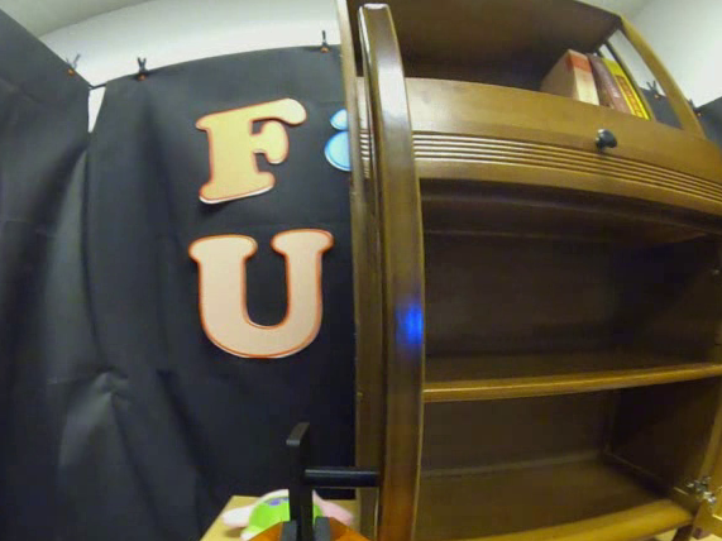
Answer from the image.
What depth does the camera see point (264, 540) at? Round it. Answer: 10 centimetres
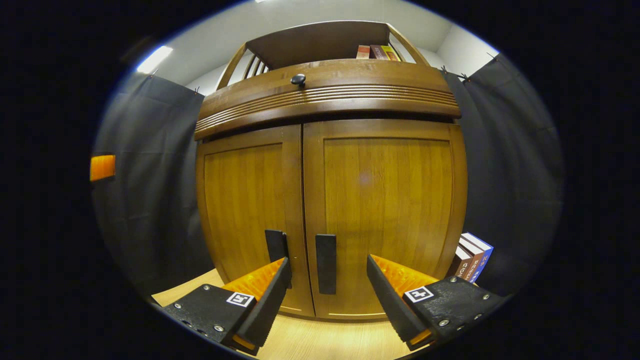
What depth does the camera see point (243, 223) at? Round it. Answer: 28 centimetres
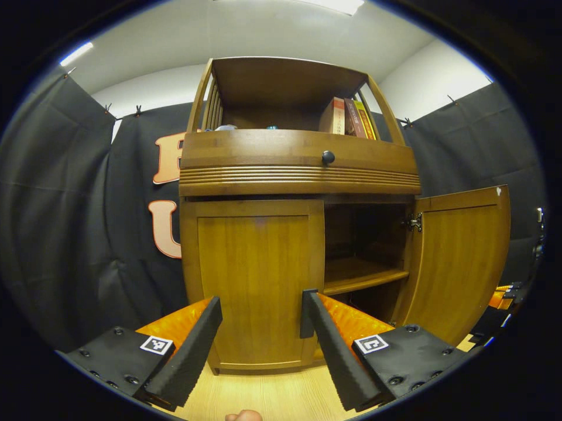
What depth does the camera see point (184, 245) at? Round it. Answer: 33 centimetres
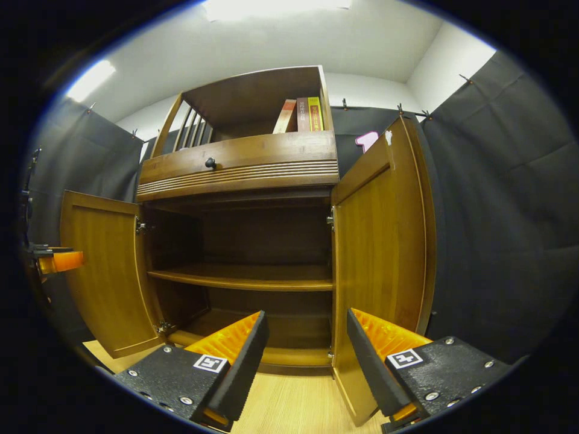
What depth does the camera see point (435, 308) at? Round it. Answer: 69 centimetres
